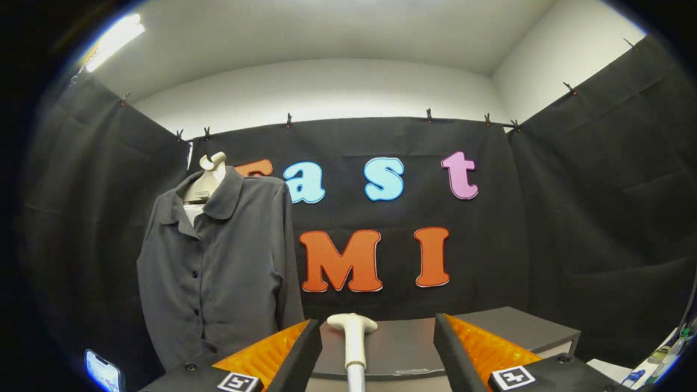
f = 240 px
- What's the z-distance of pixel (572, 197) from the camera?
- Approximately 32.5 inches
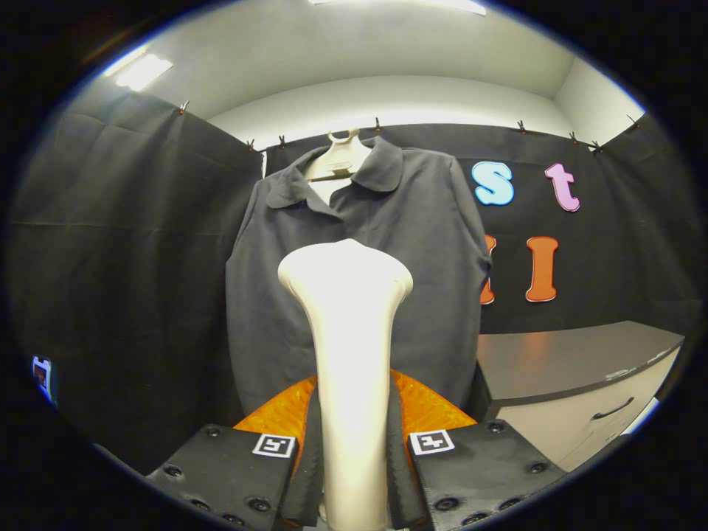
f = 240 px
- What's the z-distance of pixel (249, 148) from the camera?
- Approximately 48.6 inches
